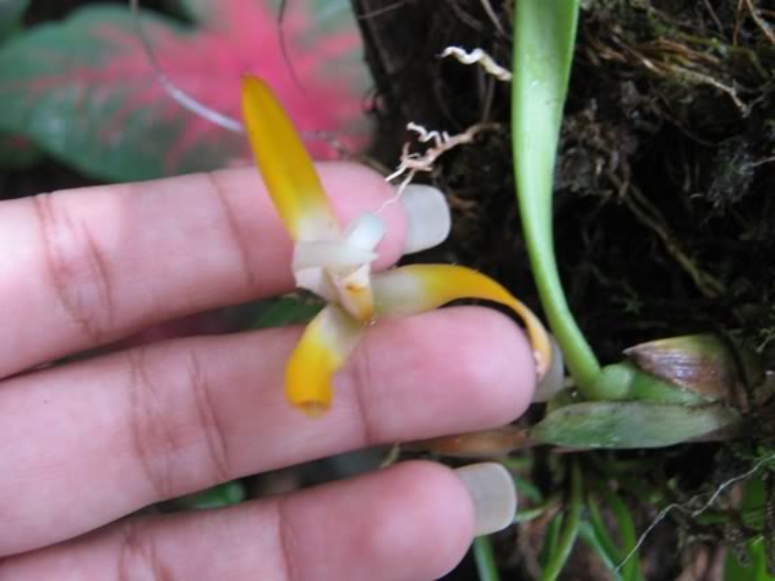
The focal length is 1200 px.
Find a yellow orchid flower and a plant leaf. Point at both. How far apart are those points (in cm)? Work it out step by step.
Yellow orchid flower: at (348, 262), depth ≈ 13.2 cm
Plant leaf: at (629, 423), depth ≈ 14.3 cm
Gap in the image plane ≈ 3.8 cm
Depth gap = 14.3 − 13.2 = 1.1 cm
Straight-line distance = √(gap in the image plane² + depth gap²) = √(3.8² + 1.1²) = 4.0 cm
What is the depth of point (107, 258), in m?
0.158
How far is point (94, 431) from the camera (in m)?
0.157
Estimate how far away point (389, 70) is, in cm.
17.4
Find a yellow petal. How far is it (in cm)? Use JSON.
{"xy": [446, 289], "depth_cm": 13.9}
